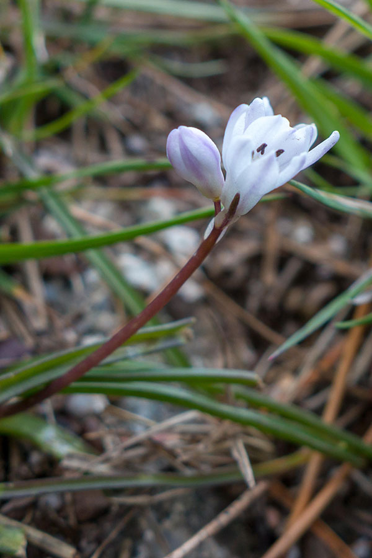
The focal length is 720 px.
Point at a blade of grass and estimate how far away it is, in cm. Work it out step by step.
Location: (224, 413)
Endpoints: (68, 386), (358, 456)
Apparent span = √((358 - 68)² + (456 - 386)²) = 298 px
Actual span ≈ 5.4 cm
Depth = focal length · actual span / apparent span = 720 · 5.4 / 298 = 13.0 cm
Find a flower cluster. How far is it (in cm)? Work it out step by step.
Location: (246, 154)
Endpoints: (174, 167), (338, 138)
Apparent span = √((338 - 174)² + (167 - 138)²) = 167 px
Actual span ≈ 2.3 cm
Depth = focal length · actual span / apparent span = 720 · 2.3 / 167 = 9.9 cm
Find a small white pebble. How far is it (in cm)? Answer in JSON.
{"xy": [85, 404], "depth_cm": 14.4}
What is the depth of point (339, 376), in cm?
16.0
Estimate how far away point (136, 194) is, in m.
0.194
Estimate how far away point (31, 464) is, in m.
0.131
